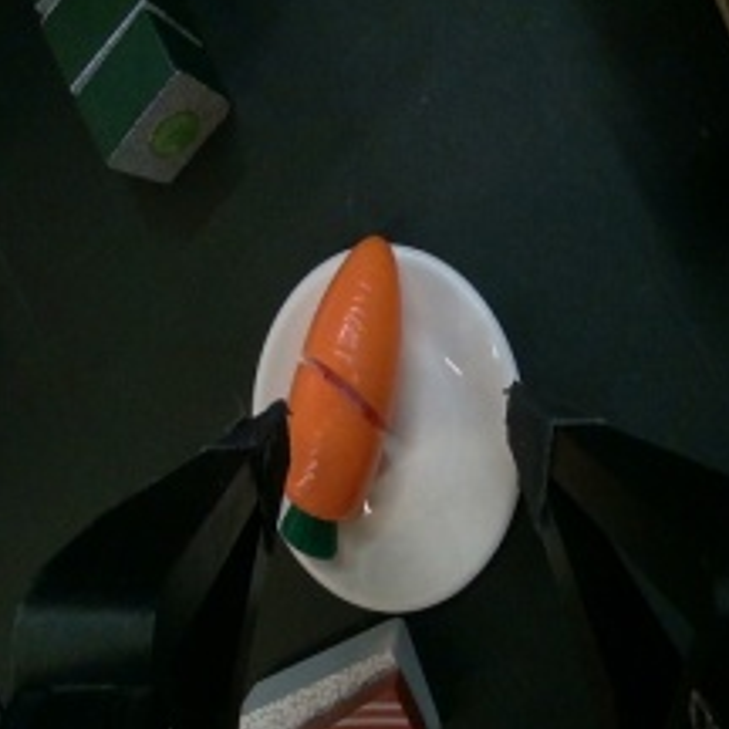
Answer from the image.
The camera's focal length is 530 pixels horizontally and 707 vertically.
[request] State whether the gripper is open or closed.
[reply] Open
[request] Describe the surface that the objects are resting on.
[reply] A dark, plain surface
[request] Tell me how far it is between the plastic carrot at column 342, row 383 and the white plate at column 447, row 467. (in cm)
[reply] 5.2 cm
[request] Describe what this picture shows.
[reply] A toy carrot with a cut across its middle lies on a white oval dish between two dark gripper fingers, with a green and white block and another box-shaped item nearby on a dark surface.
